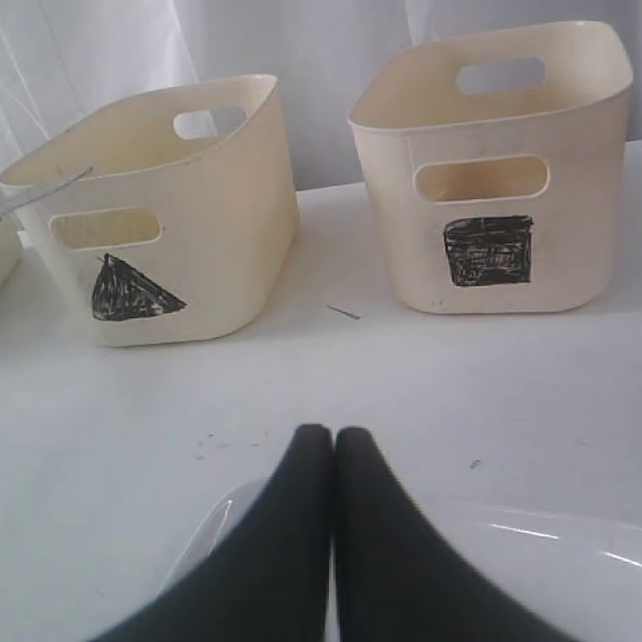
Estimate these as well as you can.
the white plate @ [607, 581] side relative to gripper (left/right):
right
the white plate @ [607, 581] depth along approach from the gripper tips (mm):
140
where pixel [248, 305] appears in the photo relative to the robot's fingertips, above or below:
above
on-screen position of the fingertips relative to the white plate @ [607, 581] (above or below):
above
